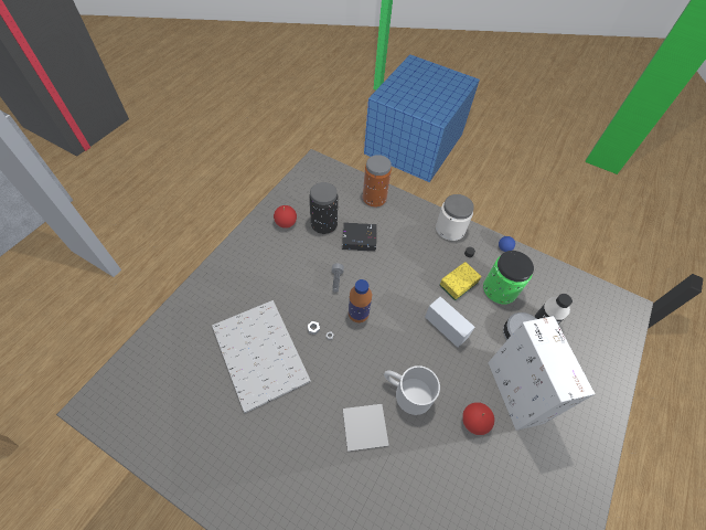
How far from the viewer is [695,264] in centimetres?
228.7

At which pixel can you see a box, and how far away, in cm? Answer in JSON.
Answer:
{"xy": [359, 236], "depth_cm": 112.7}

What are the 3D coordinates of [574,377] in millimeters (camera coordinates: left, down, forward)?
(-386, 195, 746)

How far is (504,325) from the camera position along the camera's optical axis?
40.21 inches

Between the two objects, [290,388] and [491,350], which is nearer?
[290,388]

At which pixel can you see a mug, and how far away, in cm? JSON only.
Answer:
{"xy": [415, 389], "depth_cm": 93.4}

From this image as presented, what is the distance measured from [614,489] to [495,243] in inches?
48.56

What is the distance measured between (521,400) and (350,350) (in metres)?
0.372

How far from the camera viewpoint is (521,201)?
8.148 feet

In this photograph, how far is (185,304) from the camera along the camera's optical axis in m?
1.027

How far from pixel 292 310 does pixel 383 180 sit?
1.358 ft

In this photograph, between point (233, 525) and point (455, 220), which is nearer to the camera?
point (233, 525)

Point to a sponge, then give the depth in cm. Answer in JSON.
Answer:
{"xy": [460, 281], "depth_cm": 105.9}

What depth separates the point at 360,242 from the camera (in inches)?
43.99

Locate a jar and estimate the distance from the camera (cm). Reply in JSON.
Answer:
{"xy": [455, 216], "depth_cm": 108.6}

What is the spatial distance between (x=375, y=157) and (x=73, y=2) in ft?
6.708

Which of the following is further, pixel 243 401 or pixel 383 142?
pixel 383 142

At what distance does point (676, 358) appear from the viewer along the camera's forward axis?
1984 mm

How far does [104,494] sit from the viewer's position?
62.50 inches

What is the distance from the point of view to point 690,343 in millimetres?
2028

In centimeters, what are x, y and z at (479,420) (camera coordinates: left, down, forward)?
(-25.1, 30.8, 85.1)
